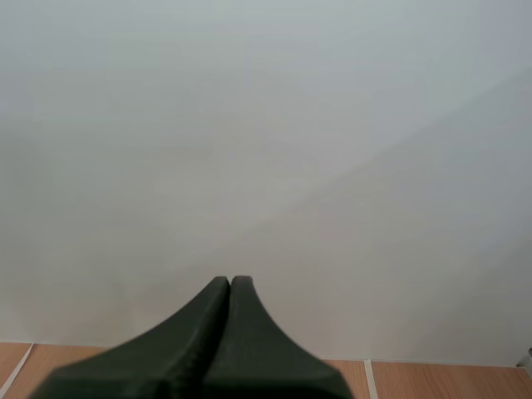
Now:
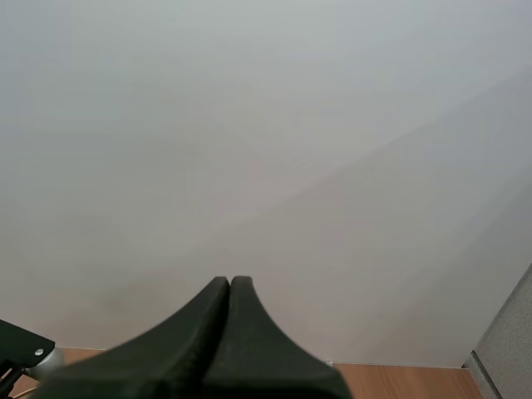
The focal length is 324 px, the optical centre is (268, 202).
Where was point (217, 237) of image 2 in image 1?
[243, 235]
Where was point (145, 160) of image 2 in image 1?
[162, 157]
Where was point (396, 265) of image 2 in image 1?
[440, 258]
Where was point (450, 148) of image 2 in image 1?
[506, 124]
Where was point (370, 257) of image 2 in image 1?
[411, 250]
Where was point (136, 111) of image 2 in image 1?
[149, 106]
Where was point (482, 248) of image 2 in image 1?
out of view
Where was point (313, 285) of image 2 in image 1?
[348, 282]
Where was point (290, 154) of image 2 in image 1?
[318, 142]
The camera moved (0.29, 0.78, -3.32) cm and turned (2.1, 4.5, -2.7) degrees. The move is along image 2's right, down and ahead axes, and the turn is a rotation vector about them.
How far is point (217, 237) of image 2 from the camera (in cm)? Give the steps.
Match in image 1: (243, 235)
Lens distortion: small
With the camera's turn undone = (243, 235) rotated by (-2.1, -4.5, 2.7) degrees = (215, 246)
Parallax in y = 246 - 237 = 9 px, too small to triangulate
Estimated depth ≈ 44.5 cm
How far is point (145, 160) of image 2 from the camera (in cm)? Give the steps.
Match in image 1: (162, 157)
Lens distortion: small
With the camera's turn undone = (162, 157) rotated by (-2.1, -4.5, 2.7) degrees = (136, 162)
Parallax in x = 136 - 145 = -9 px, too small to triangulate
Estimated depth ≈ 38.3 cm
